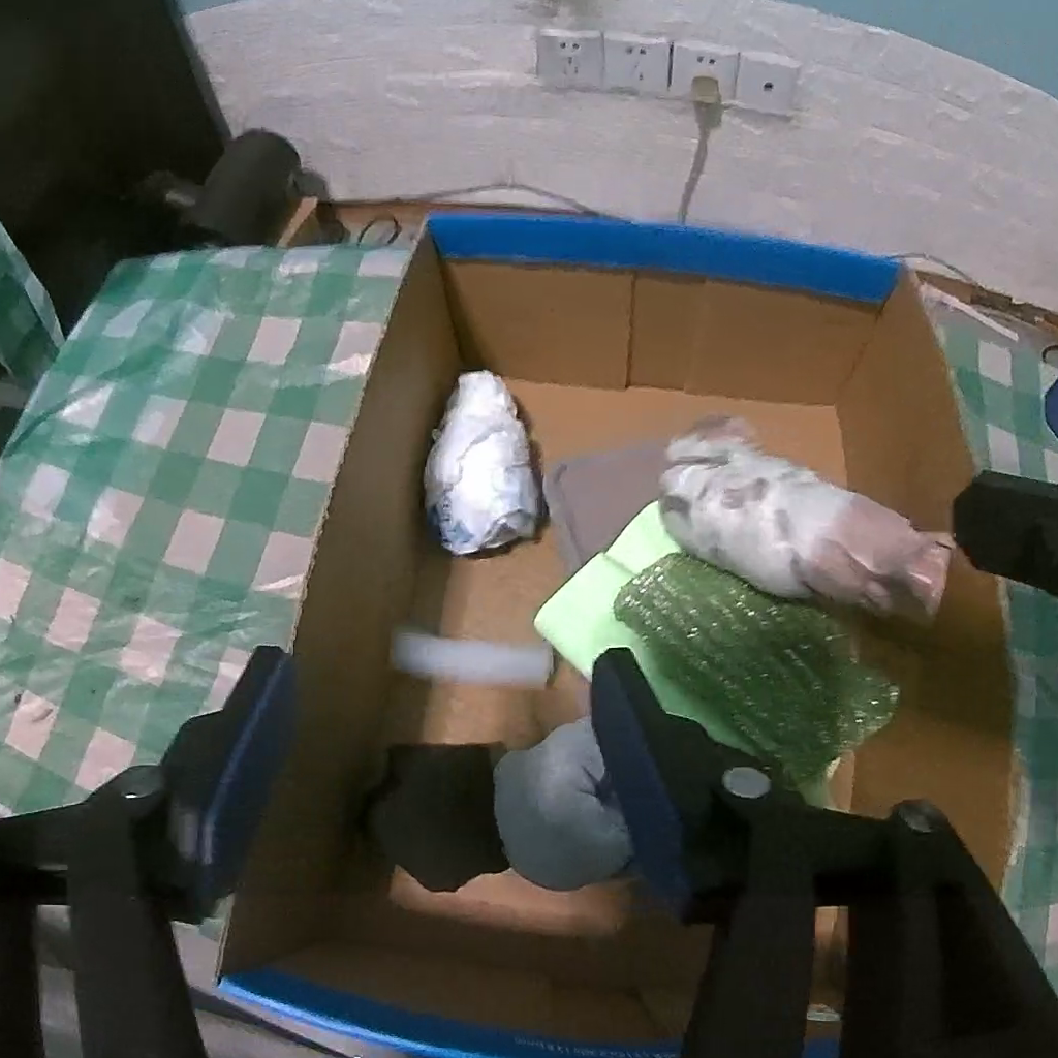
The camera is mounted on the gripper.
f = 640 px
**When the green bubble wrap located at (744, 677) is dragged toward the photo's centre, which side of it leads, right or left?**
left

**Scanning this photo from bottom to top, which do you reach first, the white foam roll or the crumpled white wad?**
the white foam roll

